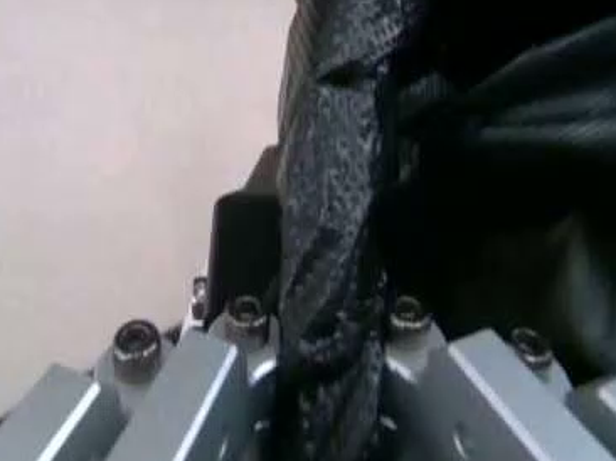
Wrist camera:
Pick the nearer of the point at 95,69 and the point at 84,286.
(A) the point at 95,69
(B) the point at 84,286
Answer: (A)
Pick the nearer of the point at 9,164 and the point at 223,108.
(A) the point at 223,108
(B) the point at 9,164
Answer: (B)
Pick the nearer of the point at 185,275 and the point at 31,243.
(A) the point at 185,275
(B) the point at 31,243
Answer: (B)
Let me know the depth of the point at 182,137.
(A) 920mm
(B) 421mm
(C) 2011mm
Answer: (B)
